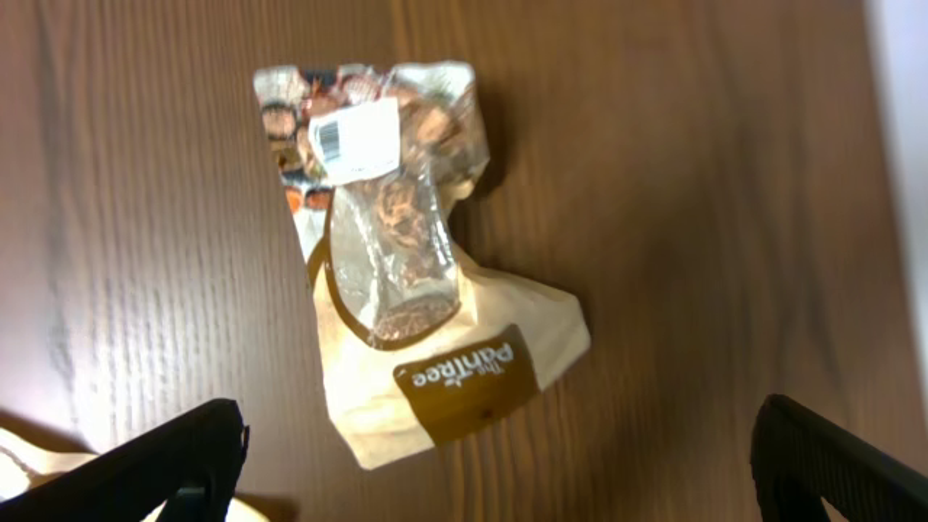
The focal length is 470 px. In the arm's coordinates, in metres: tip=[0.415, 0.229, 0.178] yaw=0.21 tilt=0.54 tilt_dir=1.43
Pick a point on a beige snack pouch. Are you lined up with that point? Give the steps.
Beige snack pouch: at (453, 338)
Going straight down, the gripper lands at: (406, 342)
Error right in the image ≈ 0.022 m
Error up in the image ≈ 0.002 m
Image right, in the arm's axes = (cos(yaw), sin(yaw)) = (cos(0.21), sin(0.21)) = (0.978, 0.208)
Image up, in the arm's axes = (-sin(yaw), cos(yaw)) = (-0.208, 0.978)
Move = error right · image right + error up · image up = 0.022 · (0.978, 0.208) + 0.002 · (-0.208, 0.978) = (0.021, 0.007) m
Goal = tip + move = (0.415, 0.229) + (0.021, 0.007) = (0.436, 0.236) m
Length of the move = √(0.021² + 0.007²) = 0.022 m
Lined up (within 0.02 m)? 0.022 ≥ 0.02, so no
